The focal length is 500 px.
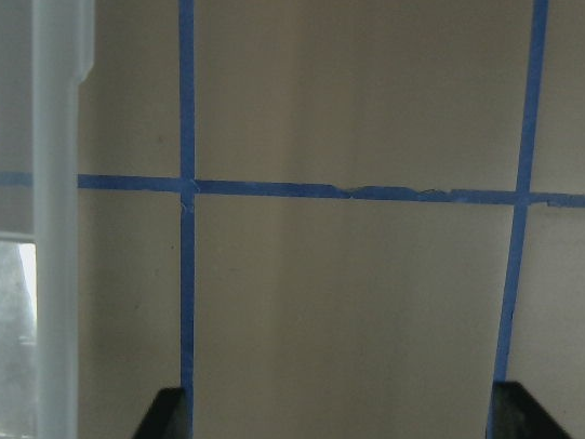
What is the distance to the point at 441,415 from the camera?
0.39 meters

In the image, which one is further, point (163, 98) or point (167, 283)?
point (167, 283)

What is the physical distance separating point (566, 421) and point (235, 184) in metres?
0.32

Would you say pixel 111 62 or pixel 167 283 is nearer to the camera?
pixel 111 62

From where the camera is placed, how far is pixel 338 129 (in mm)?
345

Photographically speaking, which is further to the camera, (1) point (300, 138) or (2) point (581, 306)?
(2) point (581, 306)

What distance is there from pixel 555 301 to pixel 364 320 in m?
0.14

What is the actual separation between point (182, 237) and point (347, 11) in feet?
0.63

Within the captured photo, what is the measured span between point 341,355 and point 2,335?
0.830 feet

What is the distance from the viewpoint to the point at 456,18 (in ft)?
1.08

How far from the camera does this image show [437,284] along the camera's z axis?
14.46 inches

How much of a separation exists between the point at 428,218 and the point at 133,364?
24.5cm

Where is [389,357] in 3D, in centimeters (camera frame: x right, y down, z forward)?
(7.4, 10.5, 37.9)

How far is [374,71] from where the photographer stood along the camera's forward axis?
13.28 inches

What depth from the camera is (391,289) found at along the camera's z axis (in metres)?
0.37

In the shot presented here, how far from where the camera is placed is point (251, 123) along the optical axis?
34.5cm

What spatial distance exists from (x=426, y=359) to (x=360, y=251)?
0.10 m

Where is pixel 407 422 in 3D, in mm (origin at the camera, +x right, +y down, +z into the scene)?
(89, 158, 390)

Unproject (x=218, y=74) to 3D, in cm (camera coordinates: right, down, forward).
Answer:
(-5.0, -9.9, 33.9)

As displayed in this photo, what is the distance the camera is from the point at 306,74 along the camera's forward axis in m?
0.34

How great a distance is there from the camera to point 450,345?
377mm
